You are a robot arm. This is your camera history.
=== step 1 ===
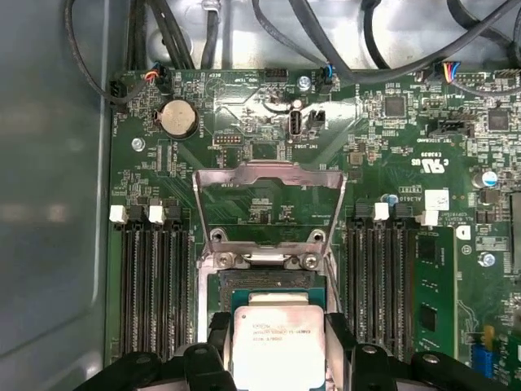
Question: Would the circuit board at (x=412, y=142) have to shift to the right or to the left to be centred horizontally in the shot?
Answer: left

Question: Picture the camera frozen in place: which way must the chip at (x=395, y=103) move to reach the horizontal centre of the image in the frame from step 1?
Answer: left

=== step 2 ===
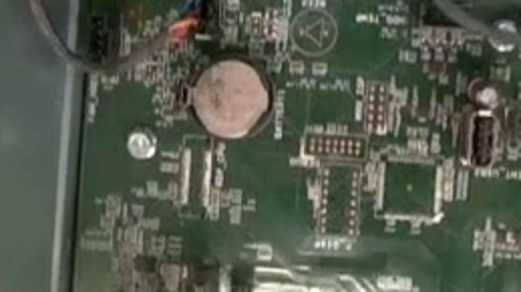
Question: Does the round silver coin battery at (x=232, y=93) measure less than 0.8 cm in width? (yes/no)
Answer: no

